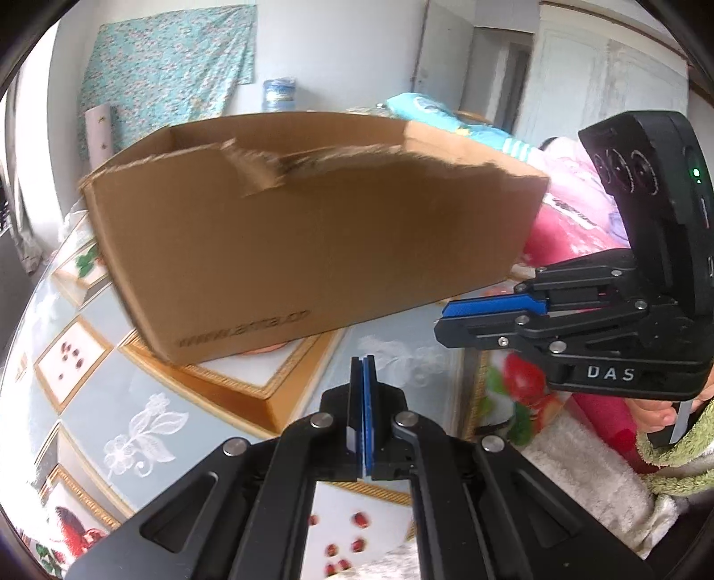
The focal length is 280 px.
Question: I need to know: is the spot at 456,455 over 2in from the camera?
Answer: Yes.

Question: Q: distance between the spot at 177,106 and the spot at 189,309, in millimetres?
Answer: Roughly 2204mm.

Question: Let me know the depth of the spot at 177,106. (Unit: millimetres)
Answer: Roughly 1290mm.

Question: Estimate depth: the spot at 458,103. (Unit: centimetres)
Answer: Roughly 242.6cm.

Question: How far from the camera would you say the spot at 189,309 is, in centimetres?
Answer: Roughly 11.8cm.

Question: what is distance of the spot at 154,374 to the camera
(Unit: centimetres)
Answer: Roughly 13.1cm.

